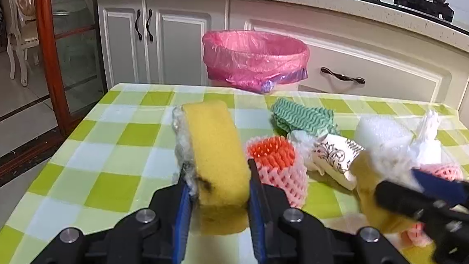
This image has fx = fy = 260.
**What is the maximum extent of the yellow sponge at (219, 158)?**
Around 68 millimeters long.

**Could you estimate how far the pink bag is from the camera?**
I'd estimate 486 millimeters.

